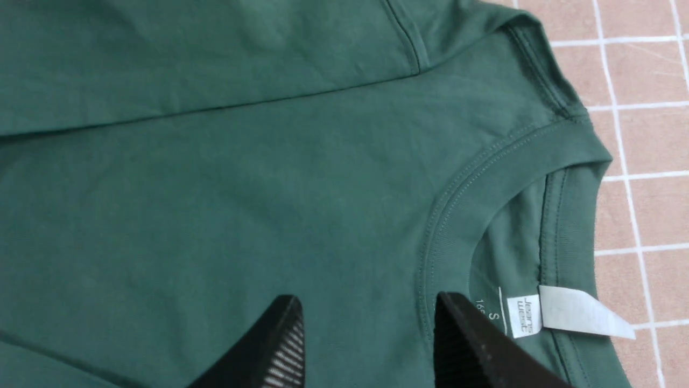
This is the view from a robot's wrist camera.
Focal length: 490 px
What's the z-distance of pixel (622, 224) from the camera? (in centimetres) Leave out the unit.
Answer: 27.6
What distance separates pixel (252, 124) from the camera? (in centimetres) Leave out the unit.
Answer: 26.6
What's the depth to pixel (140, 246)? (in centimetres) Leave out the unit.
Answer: 25.3
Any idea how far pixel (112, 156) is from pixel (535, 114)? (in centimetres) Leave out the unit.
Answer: 23.1
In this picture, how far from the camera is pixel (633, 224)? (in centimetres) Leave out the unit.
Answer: 27.7
